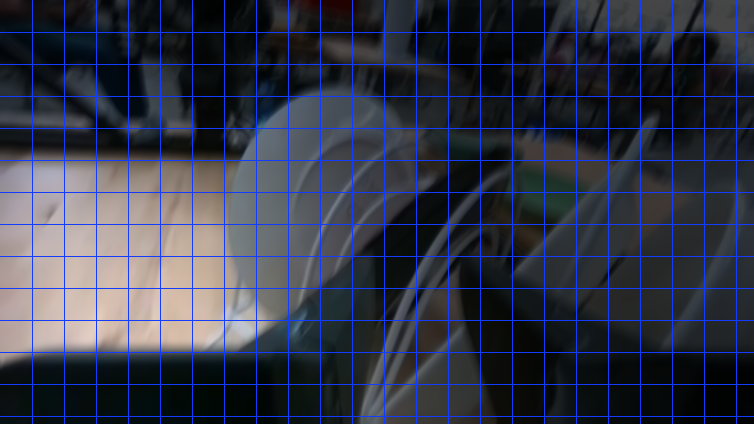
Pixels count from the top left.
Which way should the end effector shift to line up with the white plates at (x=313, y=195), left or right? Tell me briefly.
From the hand's current position, the white plates at (x=313, y=195) is to the left.
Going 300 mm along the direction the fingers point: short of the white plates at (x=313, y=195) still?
no
